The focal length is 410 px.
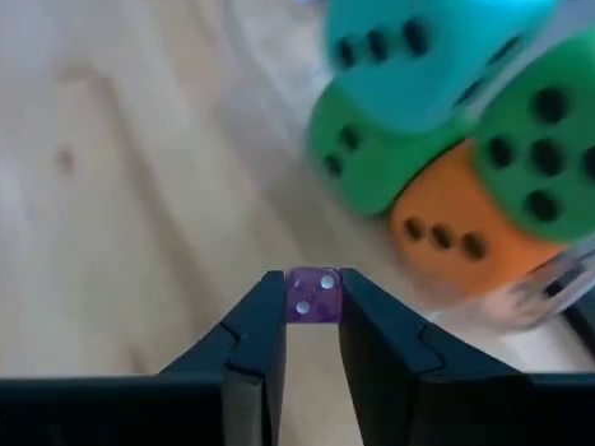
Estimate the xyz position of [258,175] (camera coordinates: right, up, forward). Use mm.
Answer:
(-29, 34, 299)

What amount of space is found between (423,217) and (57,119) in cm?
25.2

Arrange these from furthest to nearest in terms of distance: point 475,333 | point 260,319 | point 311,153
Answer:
point 311,153 → point 475,333 → point 260,319

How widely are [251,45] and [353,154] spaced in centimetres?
16.7

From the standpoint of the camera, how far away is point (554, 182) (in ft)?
0.631

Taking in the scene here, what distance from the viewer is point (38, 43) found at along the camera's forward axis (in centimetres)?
30.3

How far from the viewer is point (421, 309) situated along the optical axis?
0.282 m

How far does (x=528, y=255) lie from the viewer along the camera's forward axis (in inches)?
8.75

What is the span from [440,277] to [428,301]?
2.4cm

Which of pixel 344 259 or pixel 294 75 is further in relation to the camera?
pixel 294 75

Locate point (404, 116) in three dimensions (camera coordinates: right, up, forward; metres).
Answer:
(0.053, 0.053, 0.212)

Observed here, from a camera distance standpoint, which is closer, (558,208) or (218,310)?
(558,208)

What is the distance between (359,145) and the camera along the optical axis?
0.255 m

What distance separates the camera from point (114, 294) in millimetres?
234

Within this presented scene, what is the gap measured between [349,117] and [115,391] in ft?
0.767

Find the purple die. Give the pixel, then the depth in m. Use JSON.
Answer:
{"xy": [315, 298], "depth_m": 0.101}

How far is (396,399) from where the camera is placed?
0.071 metres

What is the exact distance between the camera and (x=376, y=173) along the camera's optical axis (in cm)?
25.8
